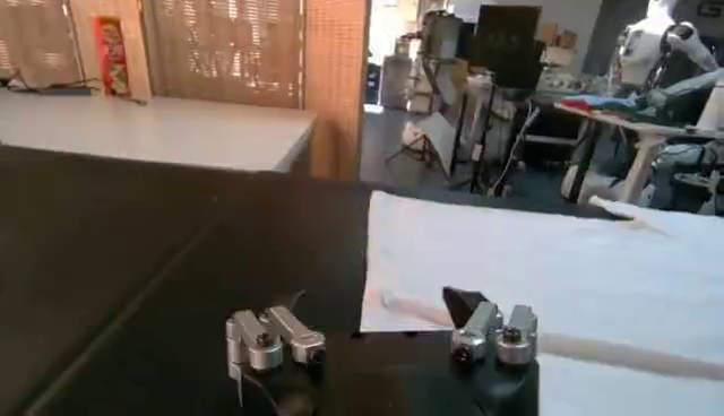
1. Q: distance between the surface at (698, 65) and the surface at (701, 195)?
0.93 meters.
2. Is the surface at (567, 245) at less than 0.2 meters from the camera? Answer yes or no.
No.
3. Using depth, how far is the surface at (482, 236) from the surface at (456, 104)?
3.60 meters.
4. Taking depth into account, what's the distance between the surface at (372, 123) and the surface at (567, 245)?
4.87 meters.
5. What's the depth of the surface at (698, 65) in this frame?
2.34 meters.
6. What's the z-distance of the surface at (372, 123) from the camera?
5.17 meters.
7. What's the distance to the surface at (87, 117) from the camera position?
0.85 meters.
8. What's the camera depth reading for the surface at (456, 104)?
3.78 meters.
